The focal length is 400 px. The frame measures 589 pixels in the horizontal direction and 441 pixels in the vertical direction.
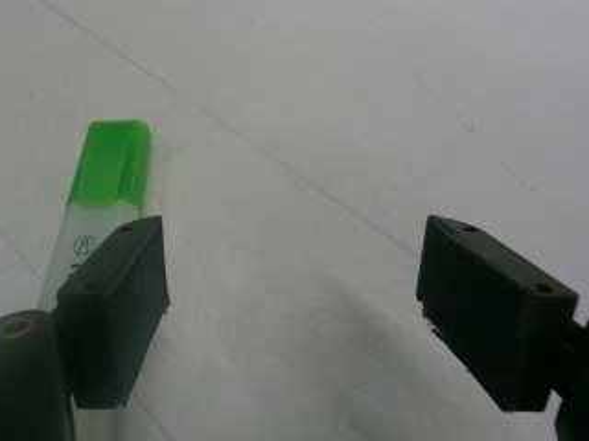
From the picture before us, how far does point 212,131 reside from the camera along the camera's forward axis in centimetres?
16.9

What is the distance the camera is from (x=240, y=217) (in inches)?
5.76

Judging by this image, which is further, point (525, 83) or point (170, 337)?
point (525, 83)

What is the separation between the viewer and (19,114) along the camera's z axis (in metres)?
0.17

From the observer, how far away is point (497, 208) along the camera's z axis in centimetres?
15.9

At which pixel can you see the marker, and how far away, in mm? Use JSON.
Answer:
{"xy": [100, 195], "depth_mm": 130}

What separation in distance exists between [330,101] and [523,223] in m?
0.09

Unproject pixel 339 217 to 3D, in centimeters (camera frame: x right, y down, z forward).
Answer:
(1.6, -0.1, 15.0)

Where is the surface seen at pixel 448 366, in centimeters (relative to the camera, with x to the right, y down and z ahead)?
(4.5, 4.4, 12.4)

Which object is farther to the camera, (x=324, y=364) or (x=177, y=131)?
(x=177, y=131)

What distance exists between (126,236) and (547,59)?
0.23m

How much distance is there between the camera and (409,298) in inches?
5.30

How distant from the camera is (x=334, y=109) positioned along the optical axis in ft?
0.60

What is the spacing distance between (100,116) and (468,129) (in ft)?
0.53

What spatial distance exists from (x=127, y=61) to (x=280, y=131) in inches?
3.48

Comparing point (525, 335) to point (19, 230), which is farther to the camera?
point (19, 230)

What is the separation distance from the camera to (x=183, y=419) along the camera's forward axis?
0.356 feet

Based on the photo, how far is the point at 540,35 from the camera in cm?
22.5
